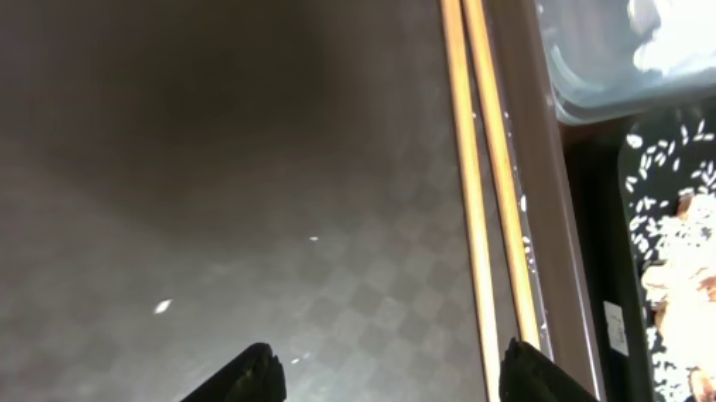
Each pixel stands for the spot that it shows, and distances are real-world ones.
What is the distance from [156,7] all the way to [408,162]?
0.113m

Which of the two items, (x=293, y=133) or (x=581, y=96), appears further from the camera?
(x=581, y=96)

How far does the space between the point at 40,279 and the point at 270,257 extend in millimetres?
77

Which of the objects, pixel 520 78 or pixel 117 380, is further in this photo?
pixel 520 78

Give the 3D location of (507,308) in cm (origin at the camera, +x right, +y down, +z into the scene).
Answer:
(6.8, 4.9, 20.5)

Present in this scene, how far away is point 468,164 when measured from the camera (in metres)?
0.199

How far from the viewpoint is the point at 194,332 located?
0.173 meters

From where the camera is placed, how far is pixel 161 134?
17.2 centimetres

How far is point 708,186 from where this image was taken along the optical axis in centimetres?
23.7

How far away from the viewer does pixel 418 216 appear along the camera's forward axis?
19.6cm

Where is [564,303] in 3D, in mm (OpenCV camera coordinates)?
(94, 47, 204)

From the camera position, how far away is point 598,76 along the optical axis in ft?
0.692

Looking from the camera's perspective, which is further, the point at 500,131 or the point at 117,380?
the point at 500,131

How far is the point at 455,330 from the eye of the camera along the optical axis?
0.199 meters

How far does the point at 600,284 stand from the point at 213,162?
17.2 cm

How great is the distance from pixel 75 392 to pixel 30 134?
0.091m

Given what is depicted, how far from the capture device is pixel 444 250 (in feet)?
0.651

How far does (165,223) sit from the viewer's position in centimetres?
17.2

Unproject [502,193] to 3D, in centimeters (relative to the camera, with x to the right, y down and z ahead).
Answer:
(6.5, -0.3, 20.3)

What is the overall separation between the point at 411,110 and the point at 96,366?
0.154 m

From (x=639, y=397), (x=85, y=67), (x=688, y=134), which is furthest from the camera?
(x=688, y=134)

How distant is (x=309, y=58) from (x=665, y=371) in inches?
9.31

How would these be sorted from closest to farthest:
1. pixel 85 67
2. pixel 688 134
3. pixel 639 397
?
1. pixel 85 67
2. pixel 639 397
3. pixel 688 134
